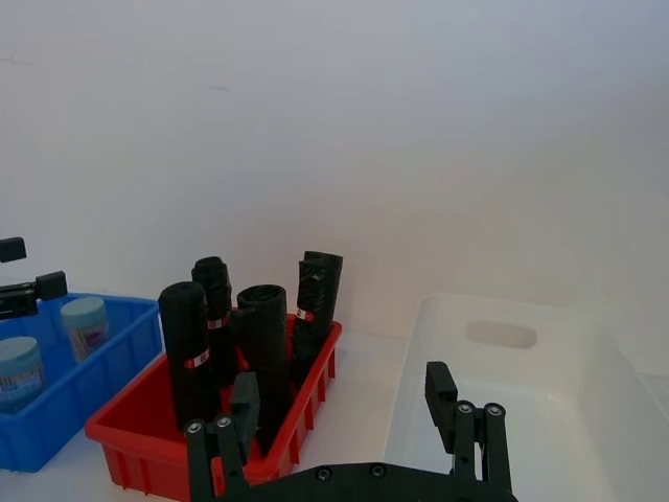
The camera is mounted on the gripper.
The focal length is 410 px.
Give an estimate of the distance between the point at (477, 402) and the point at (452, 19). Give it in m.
0.434 m

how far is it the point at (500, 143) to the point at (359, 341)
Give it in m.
0.331 m

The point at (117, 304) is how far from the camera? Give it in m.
0.568 m

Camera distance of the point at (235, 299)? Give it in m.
0.683 m

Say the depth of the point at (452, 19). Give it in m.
0.447 m

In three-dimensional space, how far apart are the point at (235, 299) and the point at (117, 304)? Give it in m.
0.179 m

